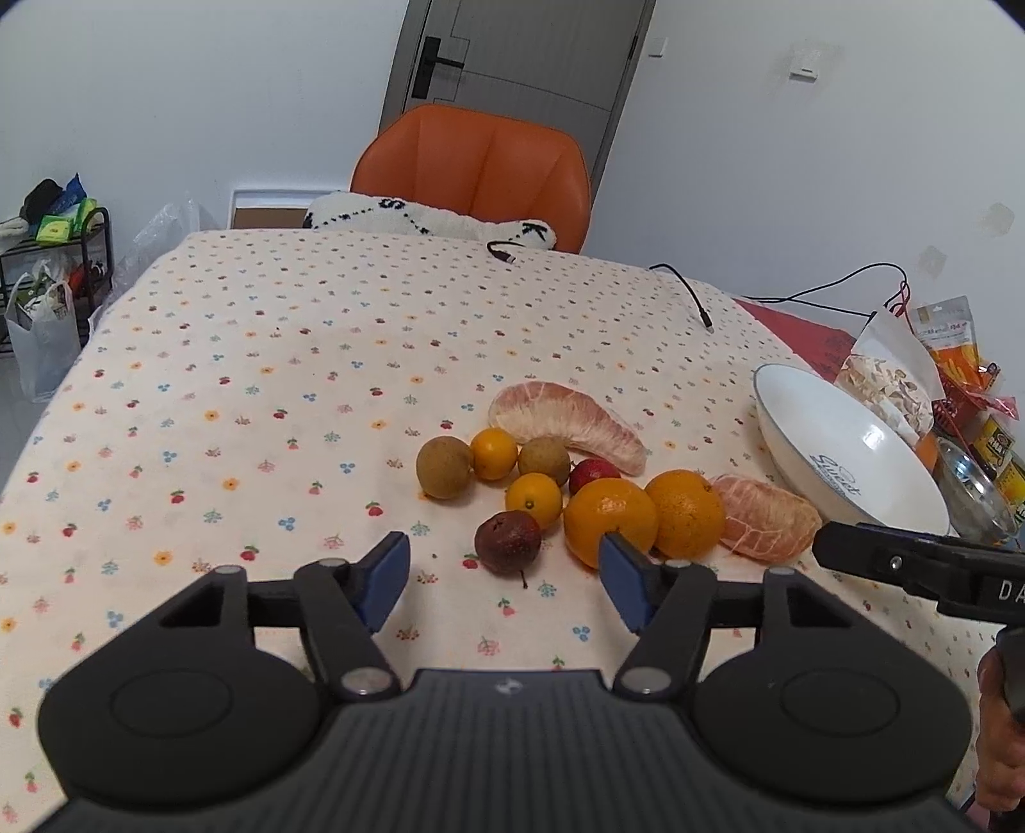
Query: Which side edge, left or right, could the white plate at pixel (827, 443) reach with the shorter sideways trip?
Result: right
Query: With x increasing rightward, is the step dx from the image centre to the white plate at pixel (827, 443) positive?
Result: yes
